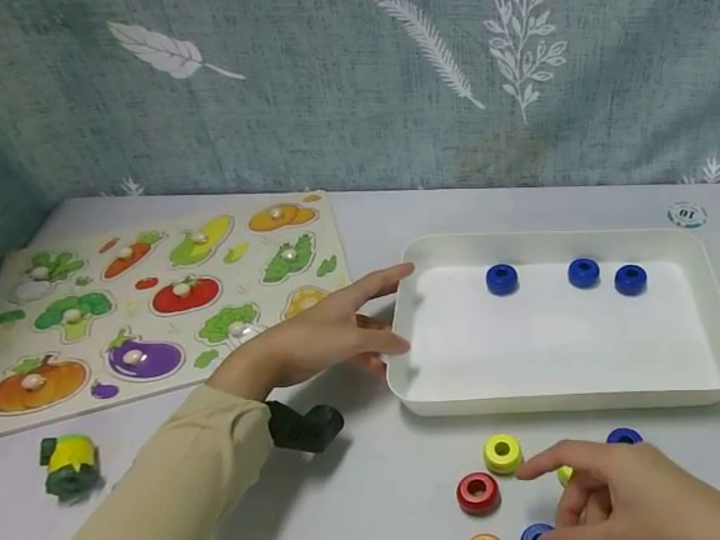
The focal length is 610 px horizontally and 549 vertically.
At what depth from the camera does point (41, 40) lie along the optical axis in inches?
24.28

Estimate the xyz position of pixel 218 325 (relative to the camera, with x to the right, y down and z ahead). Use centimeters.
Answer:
(-11.5, 5.2, 56.7)

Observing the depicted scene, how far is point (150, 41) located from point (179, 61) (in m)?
0.027

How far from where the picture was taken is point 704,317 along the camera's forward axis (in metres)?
0.473

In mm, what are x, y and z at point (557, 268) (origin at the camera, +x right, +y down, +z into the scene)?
(181, -1, 544)

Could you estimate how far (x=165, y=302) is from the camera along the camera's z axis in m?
0.599

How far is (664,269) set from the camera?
517 millimetres

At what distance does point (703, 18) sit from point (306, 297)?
461 millimetres

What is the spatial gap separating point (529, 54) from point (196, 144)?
35.2 centimetres

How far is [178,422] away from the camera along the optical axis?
37.9 cm

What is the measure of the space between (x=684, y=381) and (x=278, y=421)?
0.300 meters

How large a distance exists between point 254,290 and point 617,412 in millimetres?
339

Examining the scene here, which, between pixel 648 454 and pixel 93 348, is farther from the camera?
pixel 93 348

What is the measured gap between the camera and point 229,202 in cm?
69.9

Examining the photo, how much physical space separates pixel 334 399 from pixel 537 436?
15.9 cm

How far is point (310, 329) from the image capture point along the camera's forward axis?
436 millimetres

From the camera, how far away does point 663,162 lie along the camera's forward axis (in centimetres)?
59.8

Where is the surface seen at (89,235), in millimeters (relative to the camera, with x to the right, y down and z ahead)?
(-254, -38, 688)

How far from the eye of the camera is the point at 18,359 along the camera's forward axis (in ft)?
1.920

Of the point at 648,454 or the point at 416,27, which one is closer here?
the point at 648,454
